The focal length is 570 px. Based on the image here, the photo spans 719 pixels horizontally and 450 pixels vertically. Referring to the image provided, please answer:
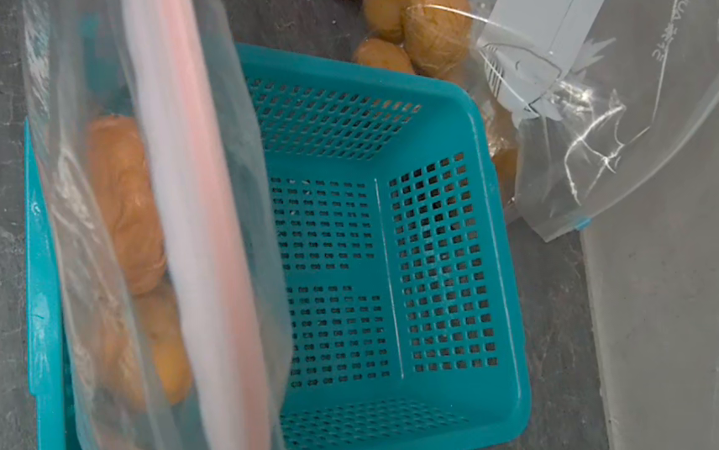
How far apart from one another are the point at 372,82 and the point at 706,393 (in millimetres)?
463

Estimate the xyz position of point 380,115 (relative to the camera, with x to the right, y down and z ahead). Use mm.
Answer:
(11, -82, 471)

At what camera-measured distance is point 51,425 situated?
0.817 feet

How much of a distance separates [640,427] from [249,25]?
57.1 centimetres

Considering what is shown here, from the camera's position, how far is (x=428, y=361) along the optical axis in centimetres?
49.5

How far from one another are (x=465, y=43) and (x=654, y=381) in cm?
41.2

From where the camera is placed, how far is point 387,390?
1.611 ft

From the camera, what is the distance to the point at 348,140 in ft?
1.614

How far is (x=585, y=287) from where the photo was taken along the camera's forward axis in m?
0.701

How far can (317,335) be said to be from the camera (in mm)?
465

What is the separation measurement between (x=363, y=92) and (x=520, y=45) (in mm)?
131

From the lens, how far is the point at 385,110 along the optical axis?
46.7 centimetres

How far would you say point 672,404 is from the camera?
648 millimetres

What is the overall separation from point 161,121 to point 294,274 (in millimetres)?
396

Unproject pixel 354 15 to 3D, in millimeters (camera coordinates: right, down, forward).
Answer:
(-12, -197, 588)

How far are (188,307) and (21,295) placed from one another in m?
0.332

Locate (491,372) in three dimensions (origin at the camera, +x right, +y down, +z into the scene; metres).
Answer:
(0.096, 0.107, 0.457)

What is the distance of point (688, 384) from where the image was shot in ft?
2.096
